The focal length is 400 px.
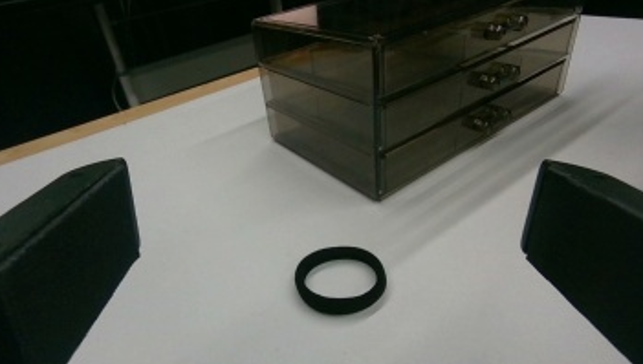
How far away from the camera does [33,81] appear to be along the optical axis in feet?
5.15

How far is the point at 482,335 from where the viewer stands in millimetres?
178

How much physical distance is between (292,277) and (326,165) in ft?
0.34

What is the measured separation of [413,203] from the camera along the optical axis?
0.853 ft

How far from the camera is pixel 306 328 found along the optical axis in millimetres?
188

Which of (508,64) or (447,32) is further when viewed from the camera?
(508,64)

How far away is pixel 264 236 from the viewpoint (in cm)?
24.6

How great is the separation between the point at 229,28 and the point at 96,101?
755 millimetres

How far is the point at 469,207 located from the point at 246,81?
1.106 feet

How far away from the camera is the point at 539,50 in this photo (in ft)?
1.05

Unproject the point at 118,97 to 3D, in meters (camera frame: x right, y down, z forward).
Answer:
(-0.890, -0.368, 1.697)

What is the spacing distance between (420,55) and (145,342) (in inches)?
8.41

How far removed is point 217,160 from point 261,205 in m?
0.08

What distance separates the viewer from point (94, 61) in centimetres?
165.3

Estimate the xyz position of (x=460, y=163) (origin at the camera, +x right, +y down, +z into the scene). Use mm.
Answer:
(101, -13, 295)

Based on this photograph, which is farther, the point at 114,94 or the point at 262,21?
the point at 114,94

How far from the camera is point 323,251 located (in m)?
0.22

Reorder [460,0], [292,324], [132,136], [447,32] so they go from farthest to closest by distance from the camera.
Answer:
[132,136], [460,0], [447,32], [292,324]

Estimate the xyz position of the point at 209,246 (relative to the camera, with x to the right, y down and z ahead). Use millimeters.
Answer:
(-69, 40, 243)

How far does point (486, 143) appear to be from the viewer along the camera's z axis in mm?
316

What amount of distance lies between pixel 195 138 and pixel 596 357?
13.05 inches

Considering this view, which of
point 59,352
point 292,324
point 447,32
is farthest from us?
point 447,32

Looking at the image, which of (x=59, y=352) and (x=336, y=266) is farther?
(x=336, y=266)
